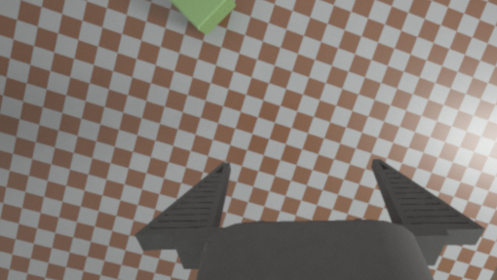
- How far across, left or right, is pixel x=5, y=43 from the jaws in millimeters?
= left 195
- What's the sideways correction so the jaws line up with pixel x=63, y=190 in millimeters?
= left 171
